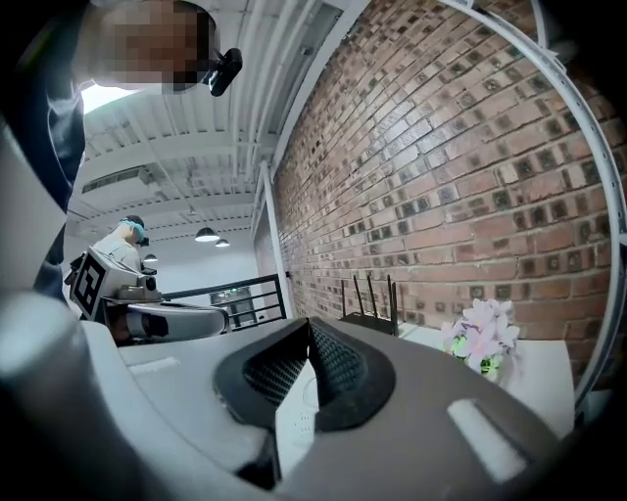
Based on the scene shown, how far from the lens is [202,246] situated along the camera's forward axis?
3.745m

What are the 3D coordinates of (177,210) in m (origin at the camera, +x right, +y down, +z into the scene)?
(-2.959, -0.770, 2.511)

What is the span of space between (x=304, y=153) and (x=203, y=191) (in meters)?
2.796

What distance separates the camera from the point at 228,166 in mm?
2161

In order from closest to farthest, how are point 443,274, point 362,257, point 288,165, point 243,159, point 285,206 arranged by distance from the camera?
point 443,274 < point 362,257 < point 288,165 < point 285,206 < point 243,159

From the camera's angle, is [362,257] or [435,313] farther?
[362,257]

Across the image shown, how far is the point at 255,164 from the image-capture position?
77.57 inches

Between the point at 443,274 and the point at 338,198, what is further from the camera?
the point at 338,198

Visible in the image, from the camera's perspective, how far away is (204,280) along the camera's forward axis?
3.614 metres

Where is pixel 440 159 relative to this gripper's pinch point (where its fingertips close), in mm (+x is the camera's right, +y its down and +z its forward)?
(396, -319, 220)

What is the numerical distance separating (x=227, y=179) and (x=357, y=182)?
9.060ft

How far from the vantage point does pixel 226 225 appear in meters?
3.959

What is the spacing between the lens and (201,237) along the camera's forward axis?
95.51 inches

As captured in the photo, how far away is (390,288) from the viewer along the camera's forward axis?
509mm

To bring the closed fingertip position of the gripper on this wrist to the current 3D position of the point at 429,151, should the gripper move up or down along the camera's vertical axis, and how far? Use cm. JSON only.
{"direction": "up", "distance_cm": 35.6}

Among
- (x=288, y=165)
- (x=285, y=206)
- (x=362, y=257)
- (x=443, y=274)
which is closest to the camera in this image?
(x=443, y=274)

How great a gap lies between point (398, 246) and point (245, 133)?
6.636 feet

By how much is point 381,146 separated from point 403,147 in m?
0.103

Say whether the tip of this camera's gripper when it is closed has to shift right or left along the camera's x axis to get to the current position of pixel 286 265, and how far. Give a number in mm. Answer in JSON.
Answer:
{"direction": "left", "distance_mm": 351}

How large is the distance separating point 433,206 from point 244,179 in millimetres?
2818

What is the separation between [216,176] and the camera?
2.111 meters

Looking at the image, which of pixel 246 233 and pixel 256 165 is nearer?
pixel 256 165

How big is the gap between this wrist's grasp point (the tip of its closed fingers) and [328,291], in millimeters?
1000

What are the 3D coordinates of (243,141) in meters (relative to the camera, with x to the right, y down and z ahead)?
(-0.806, -1.215, 1.404)

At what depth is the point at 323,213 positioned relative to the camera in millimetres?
973

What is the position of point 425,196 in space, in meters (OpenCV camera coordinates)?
(0.369, -0.164, 0.401)

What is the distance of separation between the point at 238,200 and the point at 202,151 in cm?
184.1
